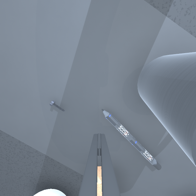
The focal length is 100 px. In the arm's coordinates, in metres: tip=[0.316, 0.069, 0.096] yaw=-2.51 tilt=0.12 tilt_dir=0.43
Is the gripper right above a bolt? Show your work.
Bolt: pixel (57, 106)
Going straight down, the gripper lands at: (101, 122)
Offset right in the picture ≈ -0.071 m
Offset up in the picture ≈ 0.028 m
Picture right, in the arm's axes = (cos(yaw), sin(yaw)) = (cos(-2.51), sin(-2.51)) = (-0.807, -0.590)
Picture up, in the arm's axes = (-sin(yaw), cos(yaw)) = (0.590, -0.807)
Move = offset right × picture right + offset up × picture up = -0.071 × (-0.807, -0.590) + 0.028 × (0.590, -0.807) = (0.074, 0.019) m
New position = tip + move = (0.316, 0.069) + (0.074, 0.019) = (0.390, 0.088) m
Length of the move = √(0.074² + 0.019²) = 0.076 m
Lined up (within 0.02 m)? 0.076 ≥ 0.02, so no
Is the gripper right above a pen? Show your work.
Pen: pixel (131, 139)
Going straight down, the gripper lands at: (101, 122)
Offset right in the picture ≈ 0.050 m
Offset up in the picture ≈ -0.022 m
Picture right, in the arm's axes = (cos(yaw), sin(yaw)) = (cos(-2.51), sin(-2.51)) = (-0.807, -0.590)
Picture up, in the arm's axes = (-sin(yaw), cos(yaw)) = (0.590, -0.807)
Move = offset right × picture right + offset up × picture up = 0.050 × (-0.807, -0.590) + (-0.022) × (0.590, -0.807) = (-0.053, -0.012) m
New position = tip + move = (0.316, 0.069) + (-0.053, -0.012) = (0.263, 0.057) m
Length of the move = √((-0.053)² + (-0.012)²) = 0.054 m
Lined up (within 0.02 m)? 0.054 ≥ 0.02, so no
